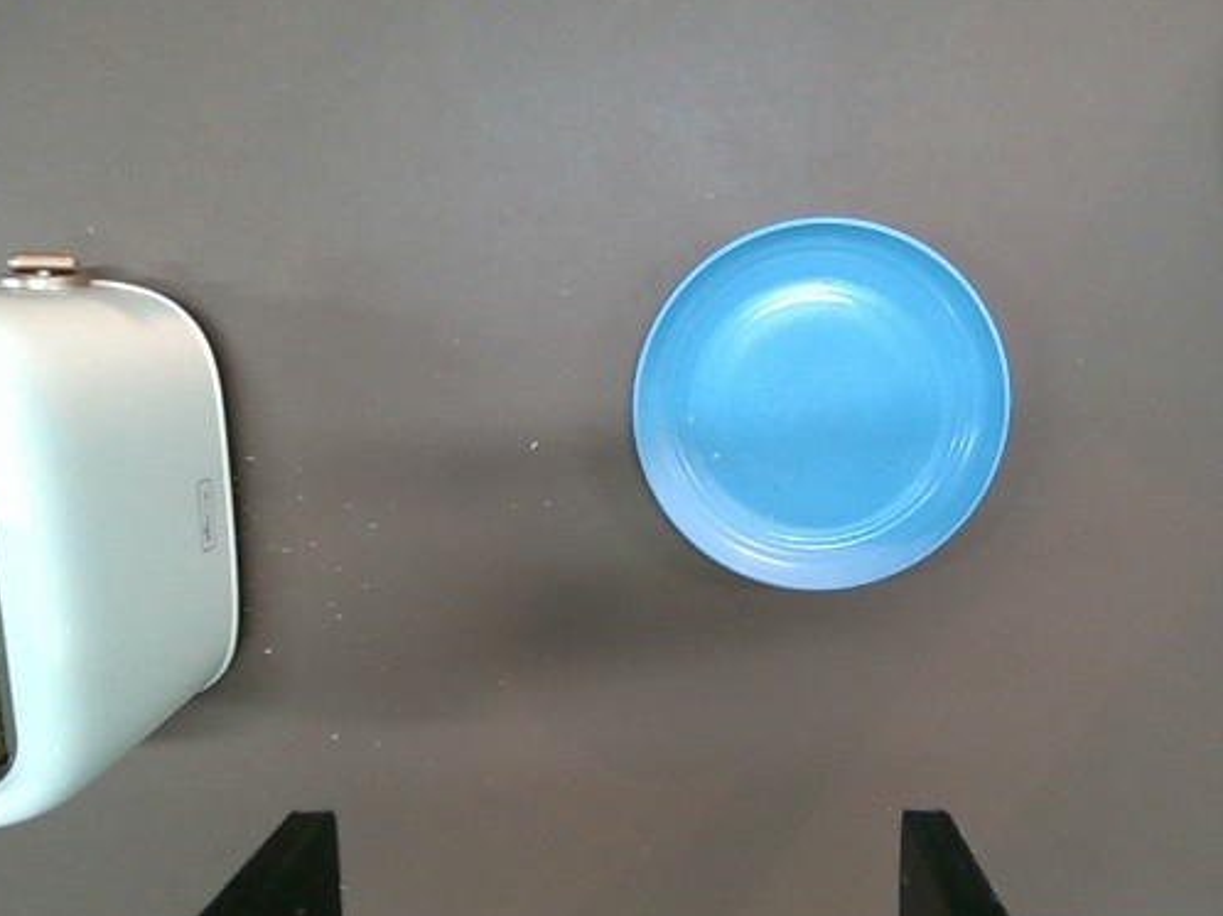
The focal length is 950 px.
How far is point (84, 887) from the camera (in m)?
0.578
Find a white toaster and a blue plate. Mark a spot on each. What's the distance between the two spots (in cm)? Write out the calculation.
White toaster: pixel (50, 381), depth ≈ 37.6 cm
Blue plate: pixel (819, 396), depth ≈ 51.6 cm
Offset across the image ≈ 32.6 cm
Depth offset = 51.6 - 37.6 = 14.0 cm
Total distance = √(offset across the image² + depth offset²) = √(32.6² + 14.0²) = 35.5 cm
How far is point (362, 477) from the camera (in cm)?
52.8
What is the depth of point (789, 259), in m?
0.495
